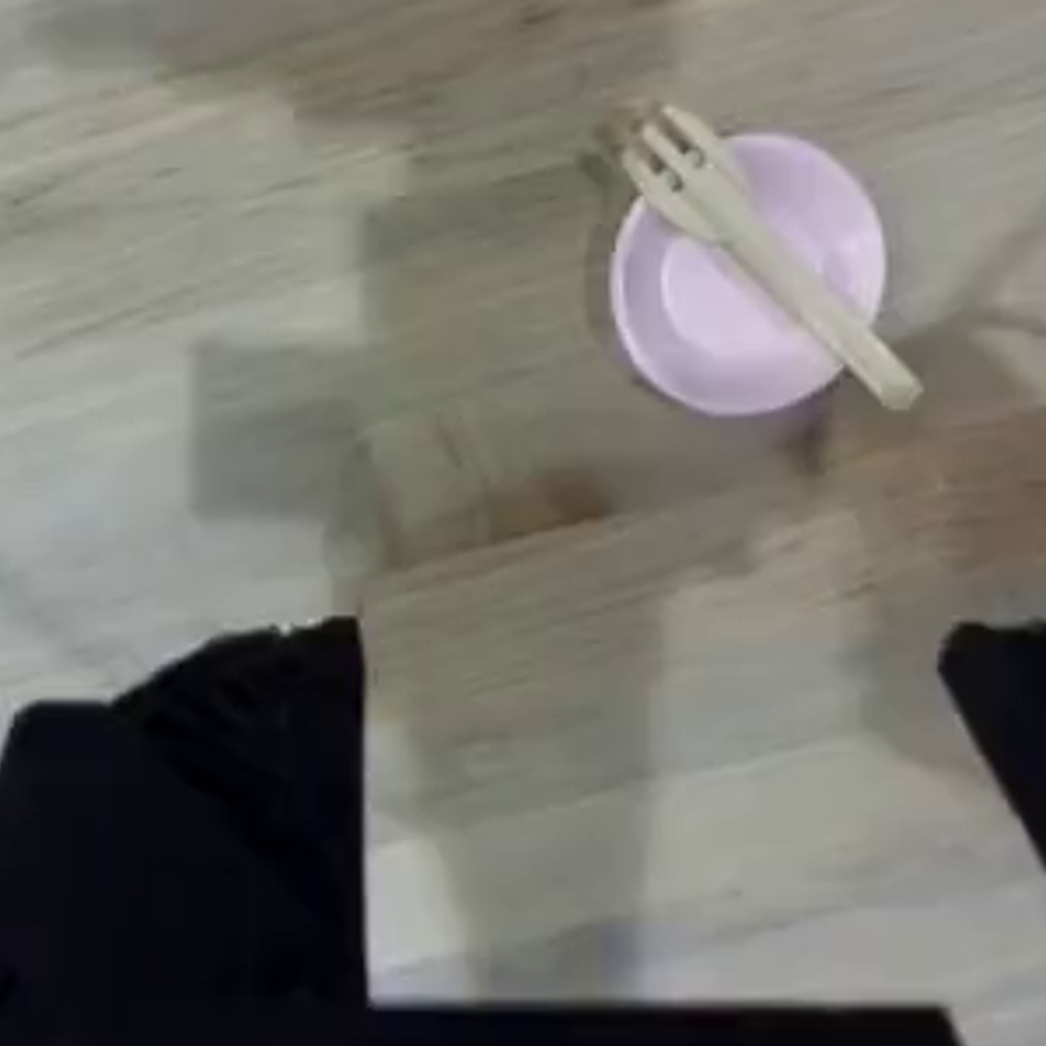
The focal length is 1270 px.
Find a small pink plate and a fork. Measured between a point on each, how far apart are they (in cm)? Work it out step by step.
Small pink plate: pixel (722, 351), depth ≈ 37.8 cm
Fork: pixel (676, 159), depth ≈ 35.3 cm
Difference across the image ≈ 5.3 cm
Depth difference = 37.8 - 35.3 = 2.5 cm
Total distance = √(difference across the image² + depth difference²) = √(5.3² + 2.5²) = 5.9 cm
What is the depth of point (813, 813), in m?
0.424
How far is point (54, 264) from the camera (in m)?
0.372
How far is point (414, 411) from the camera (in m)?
0.386
